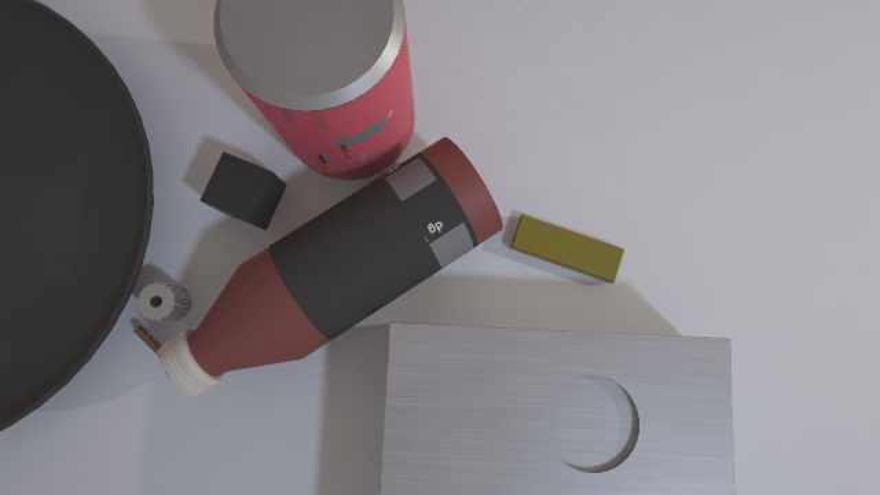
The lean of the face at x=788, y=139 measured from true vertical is 90 degrees.
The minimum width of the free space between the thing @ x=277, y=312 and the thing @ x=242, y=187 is 0.7 in.
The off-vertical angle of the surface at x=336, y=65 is 90 degrees.
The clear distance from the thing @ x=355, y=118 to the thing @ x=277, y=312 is 0.4 in.
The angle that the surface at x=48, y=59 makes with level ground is 15 degrees.
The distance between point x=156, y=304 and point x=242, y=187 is 3.0 in.
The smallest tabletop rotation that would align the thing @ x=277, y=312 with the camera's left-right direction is 33 degrees.
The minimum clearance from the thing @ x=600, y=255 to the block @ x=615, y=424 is 1.1 in.
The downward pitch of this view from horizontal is 82 degrees.
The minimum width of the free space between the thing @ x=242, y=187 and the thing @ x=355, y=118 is 0.6 in.
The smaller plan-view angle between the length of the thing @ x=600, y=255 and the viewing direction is 74 degrees.
